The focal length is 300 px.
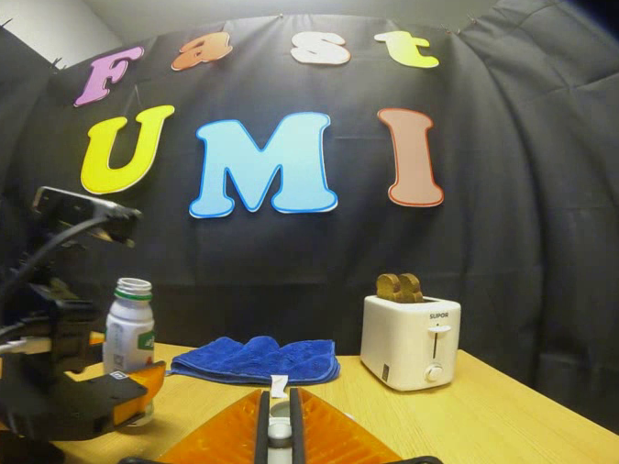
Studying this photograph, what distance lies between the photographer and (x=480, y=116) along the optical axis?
739 millimetres

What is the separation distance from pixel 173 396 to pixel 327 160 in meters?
0.67

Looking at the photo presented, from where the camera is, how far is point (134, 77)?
0.79 meters

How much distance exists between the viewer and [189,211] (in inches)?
27.30

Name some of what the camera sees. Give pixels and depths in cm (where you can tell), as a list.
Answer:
- blue cloth (258, 359): 48.0 cm
- white toaster (411, 341): 41.1 cm
- bottle (129, 336): 19.4 cm
- wooden table (507, 451)

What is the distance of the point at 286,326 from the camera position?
65.9 cm

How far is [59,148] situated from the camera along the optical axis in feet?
2.27

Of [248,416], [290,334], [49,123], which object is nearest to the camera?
[248,416]

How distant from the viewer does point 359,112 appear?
2.479 ft

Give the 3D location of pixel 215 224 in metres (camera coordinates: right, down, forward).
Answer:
(-0.227, -0.025, 0.689)

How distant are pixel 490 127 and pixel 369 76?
410 mm

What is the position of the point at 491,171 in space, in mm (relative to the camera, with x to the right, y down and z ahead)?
(514, -208, 686)

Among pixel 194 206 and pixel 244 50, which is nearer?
pixel 194 206

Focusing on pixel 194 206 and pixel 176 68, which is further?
pixel 176 68

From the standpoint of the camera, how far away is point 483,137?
72.0cm

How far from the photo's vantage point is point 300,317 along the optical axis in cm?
66.2

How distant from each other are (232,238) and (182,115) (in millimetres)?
473

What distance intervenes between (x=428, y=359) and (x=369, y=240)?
1.179ft
